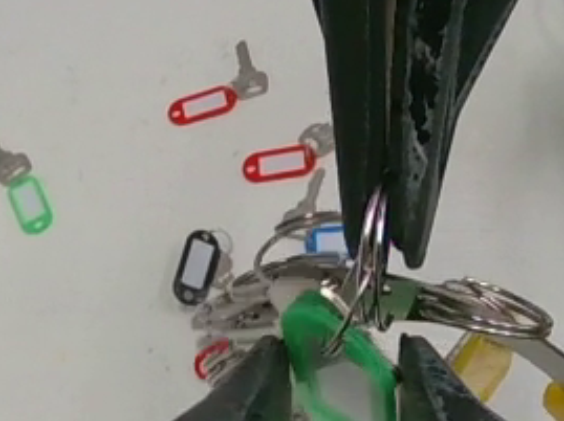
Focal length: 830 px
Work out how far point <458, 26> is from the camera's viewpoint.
111 mm
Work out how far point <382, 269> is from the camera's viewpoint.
127 mm
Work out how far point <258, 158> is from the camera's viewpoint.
548 mm
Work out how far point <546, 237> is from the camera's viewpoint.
480 mm
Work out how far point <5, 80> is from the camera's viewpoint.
628 mm
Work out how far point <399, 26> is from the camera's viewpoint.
112 mm
